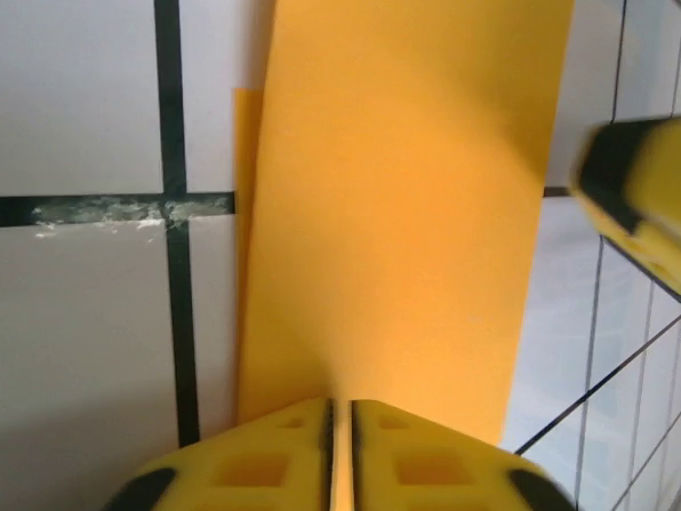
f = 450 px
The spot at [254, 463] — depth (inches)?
Approximately 3 inches.
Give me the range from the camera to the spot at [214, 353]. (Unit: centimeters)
The camera is 8 centimeters from the spot at [214, 353].
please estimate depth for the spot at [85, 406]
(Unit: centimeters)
It's 7 centimeters away.
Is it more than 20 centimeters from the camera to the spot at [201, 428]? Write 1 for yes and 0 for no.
0
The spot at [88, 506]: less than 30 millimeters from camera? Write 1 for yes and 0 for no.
0
